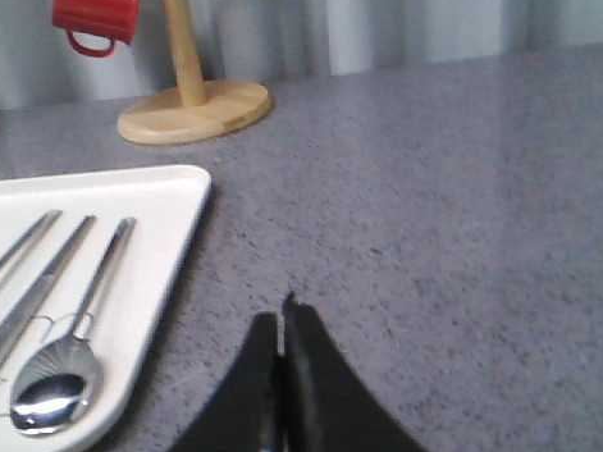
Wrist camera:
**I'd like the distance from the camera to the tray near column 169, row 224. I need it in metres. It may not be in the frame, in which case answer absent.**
0.412 m

